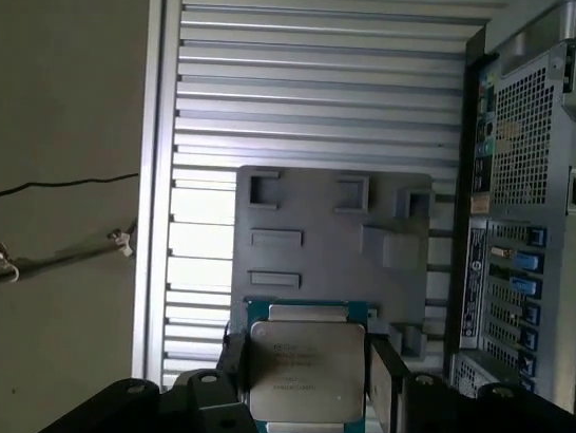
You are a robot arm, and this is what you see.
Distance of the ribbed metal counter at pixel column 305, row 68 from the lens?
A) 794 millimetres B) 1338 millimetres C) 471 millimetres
C) 471 millimetres
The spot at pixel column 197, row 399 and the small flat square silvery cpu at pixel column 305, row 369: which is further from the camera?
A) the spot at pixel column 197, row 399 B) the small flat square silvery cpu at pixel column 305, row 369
B) the small flat square silvery cpu at pixel column 305, row 369
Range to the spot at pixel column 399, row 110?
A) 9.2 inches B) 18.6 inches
B) 18.6 inches
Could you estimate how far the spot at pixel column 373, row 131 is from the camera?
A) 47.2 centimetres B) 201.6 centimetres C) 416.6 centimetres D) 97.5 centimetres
A) 47.2 centimetres
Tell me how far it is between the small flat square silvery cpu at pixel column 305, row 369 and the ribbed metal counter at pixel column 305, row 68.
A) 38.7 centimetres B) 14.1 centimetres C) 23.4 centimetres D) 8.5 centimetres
A) 38.7 centimetres
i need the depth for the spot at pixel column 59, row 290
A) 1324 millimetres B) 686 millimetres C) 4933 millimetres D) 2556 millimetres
A) 1324 millimetres
